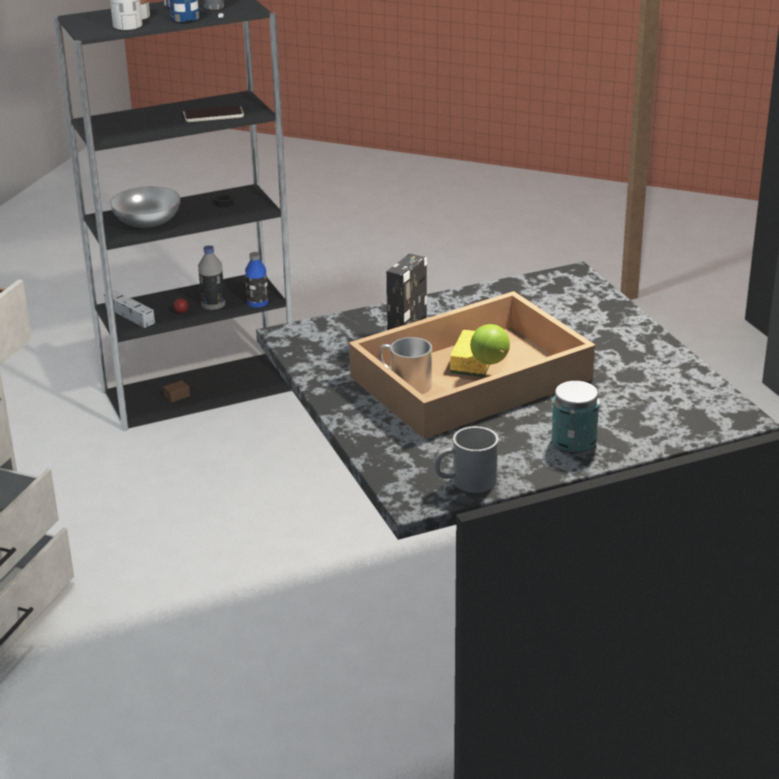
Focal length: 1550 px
z offset the surface at 476,327 from the mug at pixel 472,459 (m):
0.47
depth at the jar at pixel 575,417 (m):
2.66
the box at pixel 407,291 z-depth (m):
2.95
